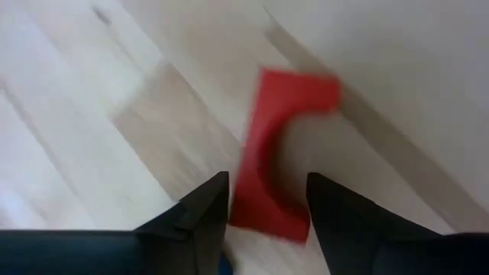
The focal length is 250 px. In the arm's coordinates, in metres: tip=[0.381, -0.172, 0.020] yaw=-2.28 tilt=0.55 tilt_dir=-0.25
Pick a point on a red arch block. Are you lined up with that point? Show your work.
Red arch block: pixel (294, 94)
Going straight down, the gripper lands at: (269, 182)
Offset right in the image ≈ 0.014 m
Offset up in the image ≈ 0.031 m
Image right, in the arm's axes = (cos(yaw), sin(yaw)) = (cos(-2.28), sin(-2.28)) = (-0.651, -0.759)
Image up, in the arm's axes = (-sin(yaw), cos(yaw)) = (0.759, -0.651)
Move = offset right × image right + offset up × image up = 0.014 × (-0.651, -0.759) + 0.031 × (0.759, -0.651) = (0.014, -0.031) m
Goal = tip + move = (0.381, -0.172) + (0.014, -0.031) = (0.395, -0.203) m
Distance to move = √(0.014² + (-0.031)²) = 0.034 m
Lined up (within 0.02 m)? 0.034 ≥ 0.02, so no
